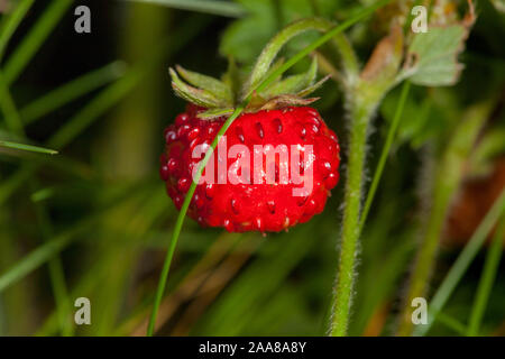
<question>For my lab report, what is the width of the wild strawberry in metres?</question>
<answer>around 0.01 m</answer>
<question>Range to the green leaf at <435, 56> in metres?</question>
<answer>around 0.07 m</answer>
